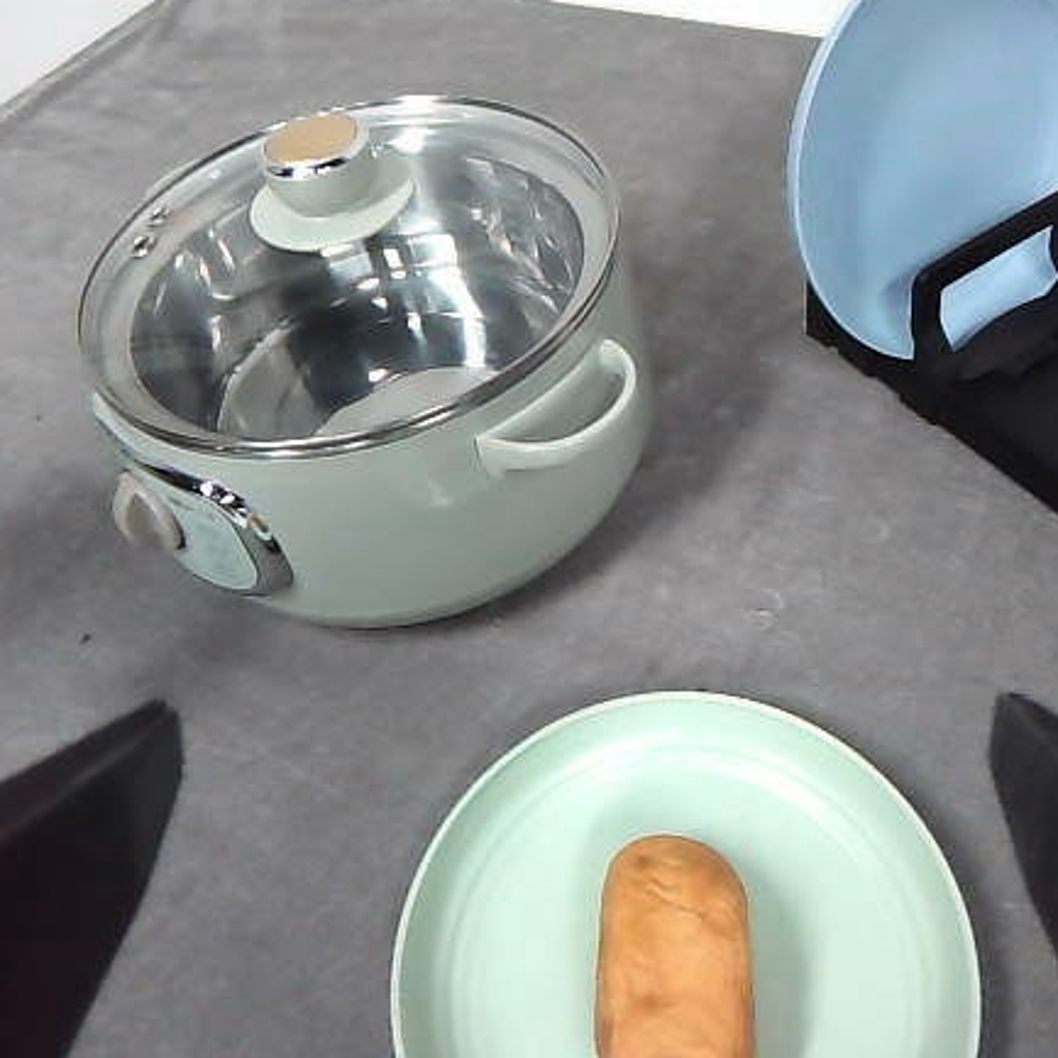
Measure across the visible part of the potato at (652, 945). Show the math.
Physical size ≈ 4.9 cm
Edge pixels: (599, 945), (751, 945)
Size in the image = 751 - 599 = 152 px
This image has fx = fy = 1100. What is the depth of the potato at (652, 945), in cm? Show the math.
Distance from the camera = focal length · physical size / size in the image = 1100 · 4.9 / 152 = 35.5 cm
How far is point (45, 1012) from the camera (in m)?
0.091
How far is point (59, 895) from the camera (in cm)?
9.1
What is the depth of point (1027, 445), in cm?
50.7
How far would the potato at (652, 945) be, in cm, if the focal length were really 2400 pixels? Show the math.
Distance from the camera = focal length · physical size / size in the image = 2400 · 4.9 / 152 = 77.4 cm
